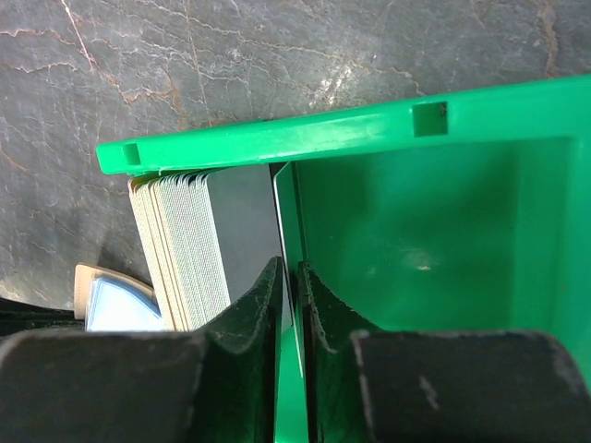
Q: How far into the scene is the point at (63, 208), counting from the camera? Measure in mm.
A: About 272mm.
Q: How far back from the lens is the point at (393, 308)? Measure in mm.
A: I'd say 179mm.
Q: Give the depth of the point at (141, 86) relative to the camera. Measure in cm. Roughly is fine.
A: Close to 20cm.
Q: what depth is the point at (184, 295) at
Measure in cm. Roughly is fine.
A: Estimated at 15cm.
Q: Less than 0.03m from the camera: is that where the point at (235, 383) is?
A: no
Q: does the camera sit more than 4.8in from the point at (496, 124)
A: no
